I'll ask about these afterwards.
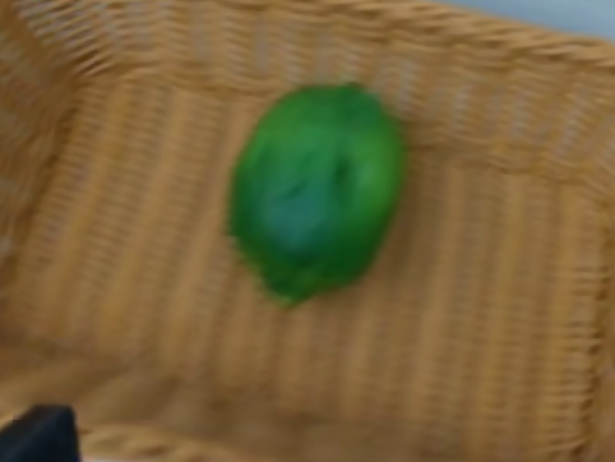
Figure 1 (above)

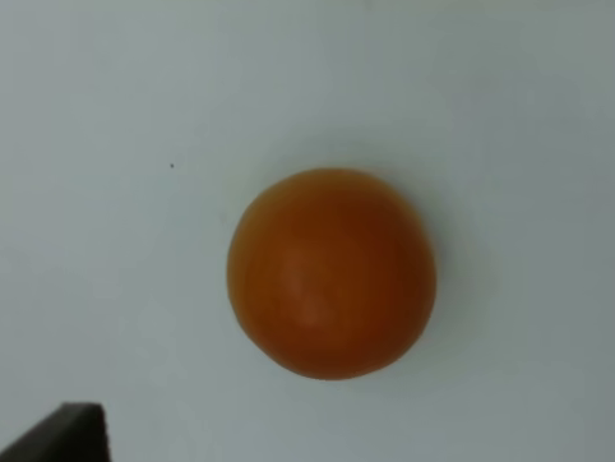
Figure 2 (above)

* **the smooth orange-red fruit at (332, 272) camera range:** 0.224 meters
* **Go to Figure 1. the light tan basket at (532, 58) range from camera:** 0.298 meters
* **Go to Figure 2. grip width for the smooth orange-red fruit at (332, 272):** 0.066 meters
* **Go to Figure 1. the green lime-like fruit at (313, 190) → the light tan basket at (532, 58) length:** 0.106 meters
